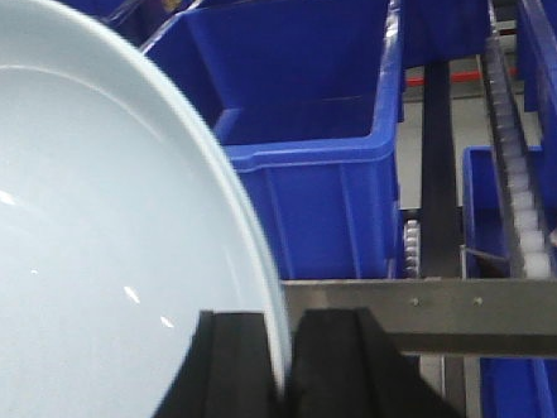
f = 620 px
Query: Pixel (313, 282) vs the plate at pixel (43, 258), which is nearer the lens?
Result: the plate at pixel (43, 258)
Query: Camera distance of pixel (244, 77) in mm? A rough figure will do.
Result: Its depth is about 1043 millimetres.
Query: Say which is nearer to the lens: pixel (339, 101) or pixel (377, 288).
Result: Pixel (377, 288), by the look of it.
Query: Has pixel (92, 239) got more than 300 millimetres of space between it and the camera?
Result: No.
Query: How far from the plate at pixel (43, 258) is pixel (244, 77) in mm? A rough figure will do.
Result: About 916 millimetres, straight-line.
Query: How far from pixel (250, 326) is pixel (377, 288) in mm? A rough figure will do.
Result: My estimate is 480 millimetres.
